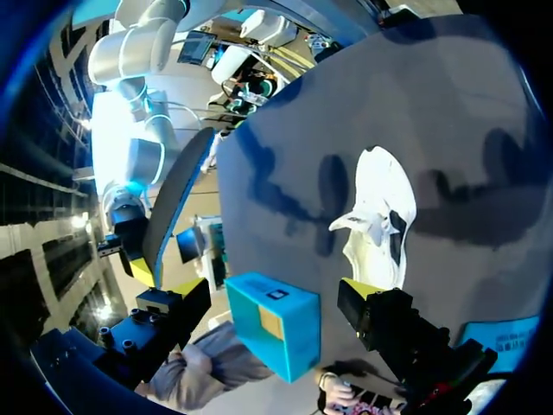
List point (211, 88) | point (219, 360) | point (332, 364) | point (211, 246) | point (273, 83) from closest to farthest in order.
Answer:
point (332, 364)
point (219, 360)
point (273, 83)
point (211, 246)
point (211, 88)

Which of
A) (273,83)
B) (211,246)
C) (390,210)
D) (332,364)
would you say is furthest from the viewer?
(211,246)

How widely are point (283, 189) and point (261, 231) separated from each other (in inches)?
7.93

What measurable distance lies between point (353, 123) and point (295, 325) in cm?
50.7

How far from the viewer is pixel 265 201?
633 millimetres

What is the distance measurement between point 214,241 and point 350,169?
1606 mm

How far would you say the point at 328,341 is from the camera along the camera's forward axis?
443 millimetres

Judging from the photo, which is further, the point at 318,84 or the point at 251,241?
the point at 251,241

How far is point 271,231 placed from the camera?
62.5 cm

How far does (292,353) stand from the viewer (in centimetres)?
39.4

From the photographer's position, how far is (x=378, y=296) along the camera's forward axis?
71mm

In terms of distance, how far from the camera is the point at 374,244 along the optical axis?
187 mm

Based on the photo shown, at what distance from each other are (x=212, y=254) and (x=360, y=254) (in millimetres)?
1643

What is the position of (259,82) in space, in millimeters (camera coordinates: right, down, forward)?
(-105, -885, 1025)

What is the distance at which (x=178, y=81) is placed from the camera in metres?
1.648

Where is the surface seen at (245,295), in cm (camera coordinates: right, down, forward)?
(-9.2, 26.3, 52.9)

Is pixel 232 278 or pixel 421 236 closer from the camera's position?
pixel 421 236

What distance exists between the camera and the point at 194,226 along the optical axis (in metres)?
1.711

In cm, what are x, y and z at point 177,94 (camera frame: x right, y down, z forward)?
(-120.1, -144.3, 167.7)

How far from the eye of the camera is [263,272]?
27.21 inches

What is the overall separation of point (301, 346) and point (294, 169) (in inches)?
20.20

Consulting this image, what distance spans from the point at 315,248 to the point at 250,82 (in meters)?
1.146

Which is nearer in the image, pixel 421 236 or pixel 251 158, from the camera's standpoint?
pixel 421 236
